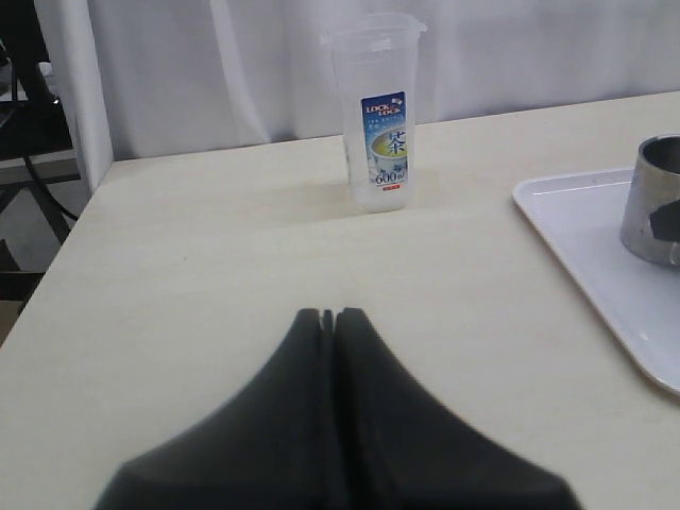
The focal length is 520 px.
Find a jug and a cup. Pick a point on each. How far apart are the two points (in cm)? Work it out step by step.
Jug: pixel (379, 118), depth ≈ 45.4 cm
Cup: pixel (653, 203), depth ≈ 39.1 cm
Difference in the image plane ≈ 21.2 cm
Depth difference = 45.4 - 39.1 = 6.3 cm
Distance = √(difference in the image plane² + depth difference²) = √(21.2² + 6.3²) = 22.1 cm
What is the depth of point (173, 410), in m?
0.34
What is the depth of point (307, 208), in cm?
53.0
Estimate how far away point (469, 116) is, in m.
0.69
